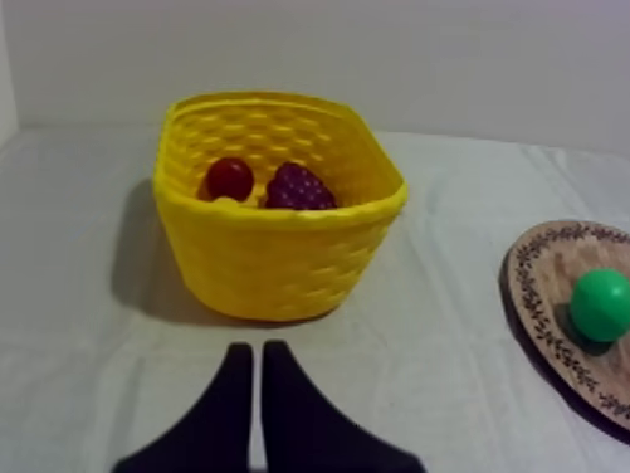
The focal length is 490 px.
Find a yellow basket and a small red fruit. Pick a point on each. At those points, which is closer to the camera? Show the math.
Yellow basket: pixel (277, 257), depth: about 32.3 cm
Small red fruit: pixel (230, 178), depth: about 47.9 cm
Compare the depths: 32.3 < 47.9
Closer to the camera: yellow basket
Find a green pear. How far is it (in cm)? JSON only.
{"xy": [602, 305], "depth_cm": 32.4}
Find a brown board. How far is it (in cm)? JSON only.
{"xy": [551, 262], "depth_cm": 42.1}
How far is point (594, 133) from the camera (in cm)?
65.5
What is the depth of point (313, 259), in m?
0.330
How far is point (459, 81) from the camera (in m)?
0.631
